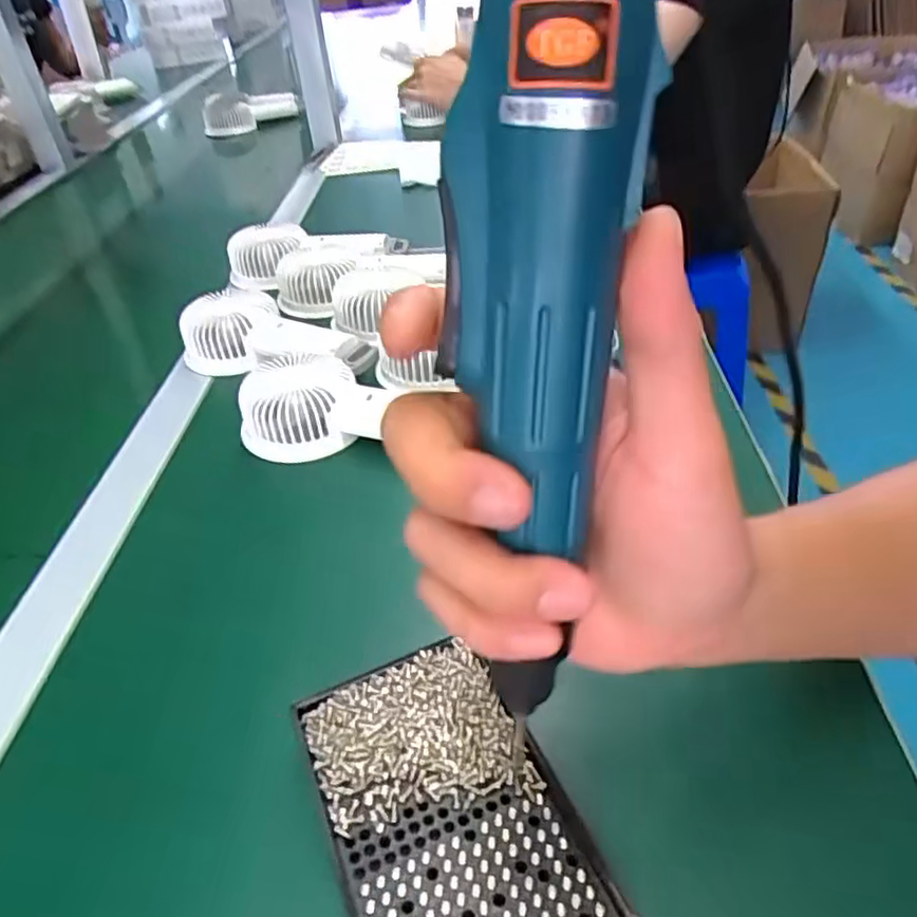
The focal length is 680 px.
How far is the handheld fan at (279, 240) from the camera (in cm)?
67.5
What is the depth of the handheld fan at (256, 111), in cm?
120.6
